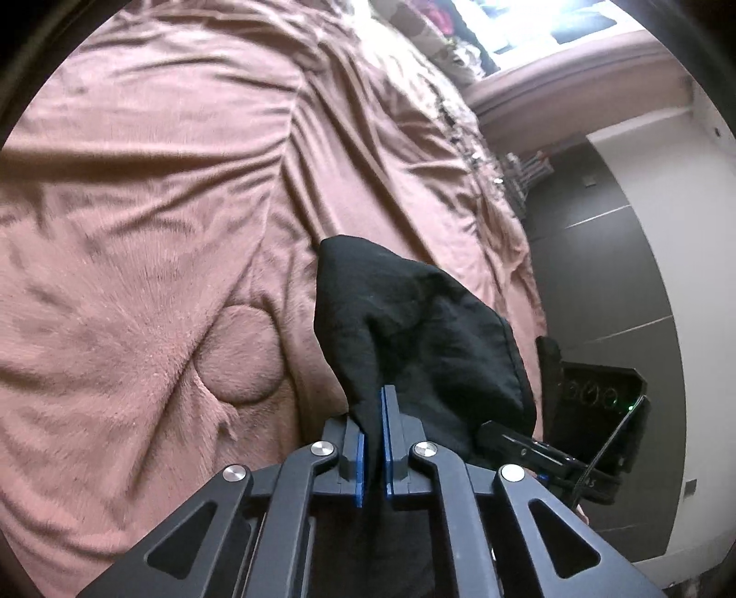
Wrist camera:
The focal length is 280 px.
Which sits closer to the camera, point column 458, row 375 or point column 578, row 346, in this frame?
point column 458, row 375

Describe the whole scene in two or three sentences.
A dark two-jawed gripper reaches in from the bottom of the view over a wide, rumpled pinkish-brown cloth, with a piece of black fabric at its jaws. On the right are a black device with a small green light and a wall with dark grey panels and a white area. Bright light comes in at the top, near some more bundled fabric.

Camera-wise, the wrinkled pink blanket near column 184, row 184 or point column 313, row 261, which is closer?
the wrinkled pink blanket near column 184, row 184

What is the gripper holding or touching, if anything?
The gripper is holding a piece of black fabric between its jaws.

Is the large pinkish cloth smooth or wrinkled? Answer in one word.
Wrinkled

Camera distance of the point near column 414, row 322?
~14.9 centimeters

